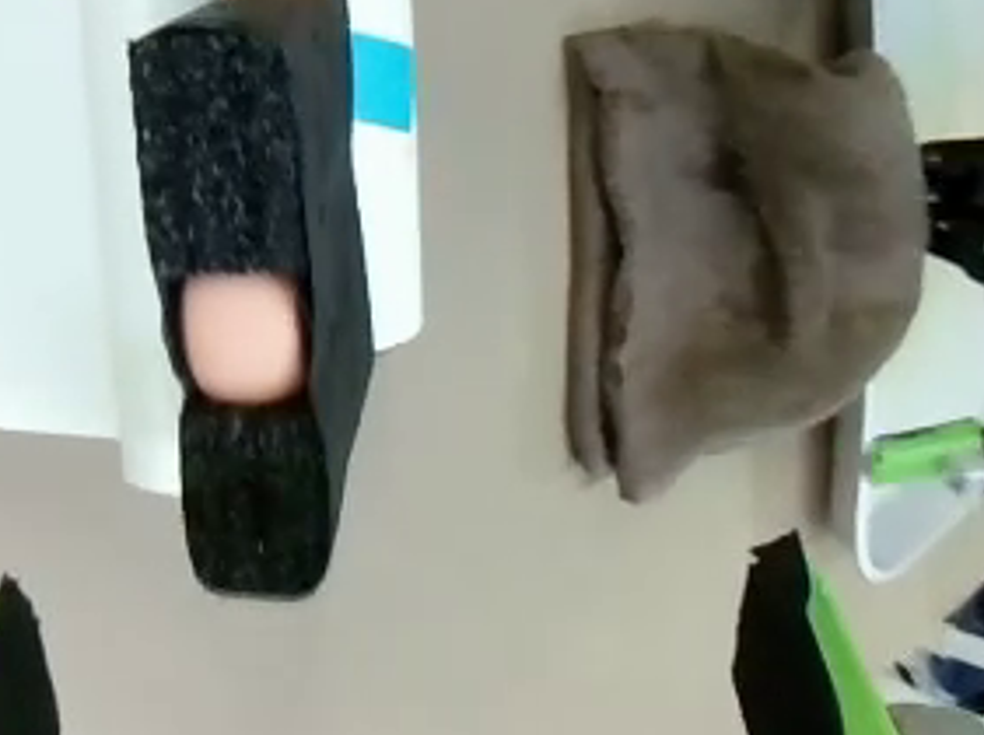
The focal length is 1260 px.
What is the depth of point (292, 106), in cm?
15.2
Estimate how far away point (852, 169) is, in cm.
41.1
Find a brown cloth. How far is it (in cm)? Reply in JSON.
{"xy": [747, 176], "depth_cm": 43.1}
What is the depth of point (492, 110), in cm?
38.9
